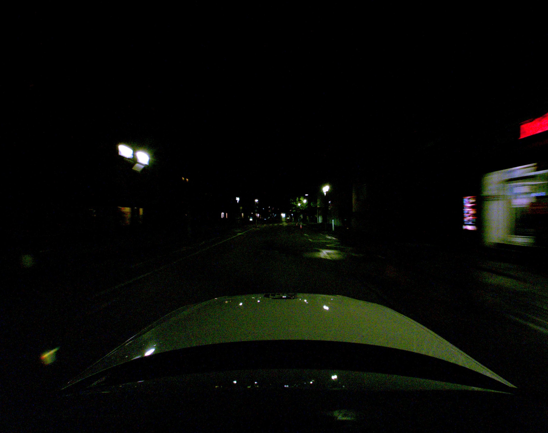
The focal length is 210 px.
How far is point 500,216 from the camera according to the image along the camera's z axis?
720 cm

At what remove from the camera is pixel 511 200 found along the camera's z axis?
7.16 meters

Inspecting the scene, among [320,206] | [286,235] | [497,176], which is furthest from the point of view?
[320,206]

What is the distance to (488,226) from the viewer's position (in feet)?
23.7

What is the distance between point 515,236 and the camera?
710 centimetres

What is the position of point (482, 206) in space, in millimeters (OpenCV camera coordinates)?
(7303, -317, 7312)

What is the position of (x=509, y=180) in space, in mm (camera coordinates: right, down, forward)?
(7850, -1177, 6940)

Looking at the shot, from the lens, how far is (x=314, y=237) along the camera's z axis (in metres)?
14.4

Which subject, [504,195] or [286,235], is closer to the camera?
[504,195]

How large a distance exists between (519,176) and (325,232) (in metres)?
13.2

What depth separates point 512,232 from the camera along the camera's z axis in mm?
7553

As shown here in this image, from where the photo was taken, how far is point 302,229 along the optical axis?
2336 centimetres

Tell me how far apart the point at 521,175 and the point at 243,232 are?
18731mm

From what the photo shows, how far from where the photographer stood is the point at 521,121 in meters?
2.56

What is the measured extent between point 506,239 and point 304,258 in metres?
7.20

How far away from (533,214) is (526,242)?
828 mm

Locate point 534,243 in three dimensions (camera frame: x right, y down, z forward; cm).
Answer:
(732, 80, 586)

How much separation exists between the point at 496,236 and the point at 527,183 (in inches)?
86.7

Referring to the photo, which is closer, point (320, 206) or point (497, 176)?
point (497, 176)

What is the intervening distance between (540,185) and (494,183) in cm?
140

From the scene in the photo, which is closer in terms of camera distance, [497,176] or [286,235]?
[497,176]

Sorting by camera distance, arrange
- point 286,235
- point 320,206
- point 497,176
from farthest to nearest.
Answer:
point 320,206, point 286,235, point 497,176

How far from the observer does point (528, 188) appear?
766cm
